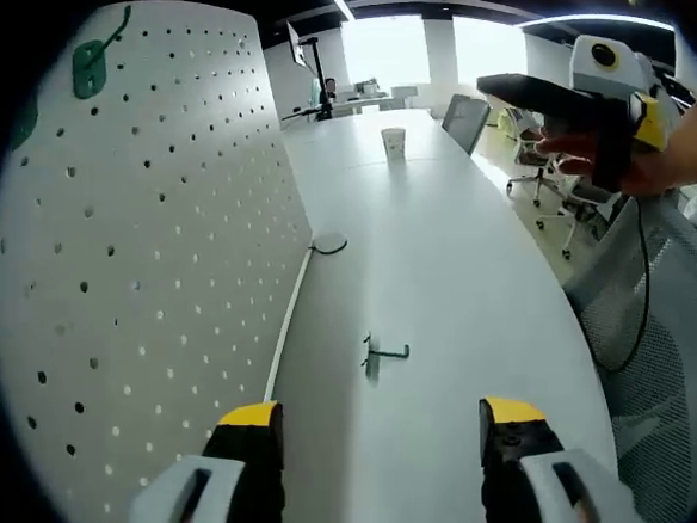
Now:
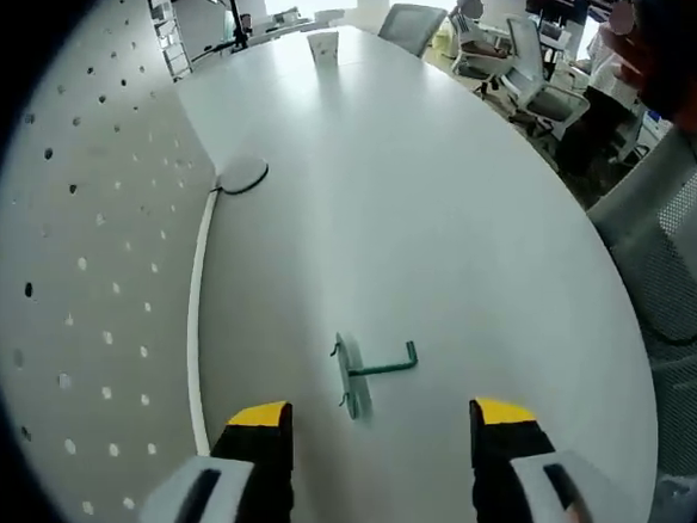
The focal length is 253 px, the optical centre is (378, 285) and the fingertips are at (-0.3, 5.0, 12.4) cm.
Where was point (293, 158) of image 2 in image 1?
[365, 230]
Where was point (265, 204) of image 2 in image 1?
[343, 264]
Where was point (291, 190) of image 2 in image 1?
[361, 253]
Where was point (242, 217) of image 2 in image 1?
[328, 269]
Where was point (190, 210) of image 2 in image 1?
[291, 255]
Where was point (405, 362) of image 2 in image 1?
[402, 353]
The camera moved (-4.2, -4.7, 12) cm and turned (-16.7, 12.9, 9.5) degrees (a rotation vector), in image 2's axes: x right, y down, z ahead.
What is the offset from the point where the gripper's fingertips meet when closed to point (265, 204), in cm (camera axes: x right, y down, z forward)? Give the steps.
In image 1: (343, 264)
Lens distortion: too large to triangulate
Depth by eye ~ 18.8 cm
Right of the camera ~ -9.4 cm
Down from the camera ~ -6.8 cm
From the fingertips = (right, down, depth) - fingertips = (-9.4, -6.8, 18.8) - (-0.3, 5.0, 12.4) = (-9.1, -11.8, 6.4) cm
Would closing now pinch that exact spot? no
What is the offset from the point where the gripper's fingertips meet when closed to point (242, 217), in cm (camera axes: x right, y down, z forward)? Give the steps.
In image 1: (328, 269)
Lens distortion: too large to triangulate
Depth by eye ~ 18.3 cm
Right of the camera ~ -11.3 cm
Down from the camera ~ -5.6 cm
From the fingertips = (right, down, depth) - fingertips = (-11.3, -5.6, 18.3) - (-0.3, 5.0, 12.4) = (-11.0, -10.6, 5.9) cm
Would closing now pinch that exact spot? no
